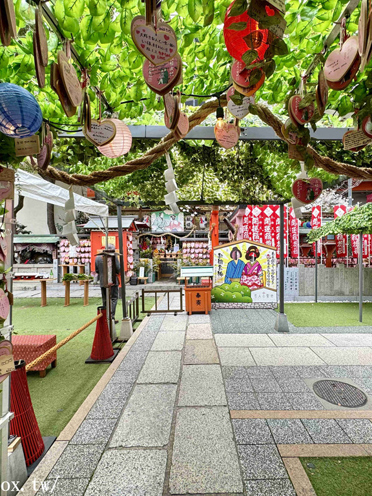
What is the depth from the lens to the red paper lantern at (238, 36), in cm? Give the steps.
Opposite edges: (234, 0), (234, 59)
Actual size across the line of sight: about 28.2 cm
Size in pixels = 59 - 0 = 59 px
Focal length: about 270 px
Distance = focal length * actual size / size in pixels = 270 * 28.2 / 59 = 129.1 cm
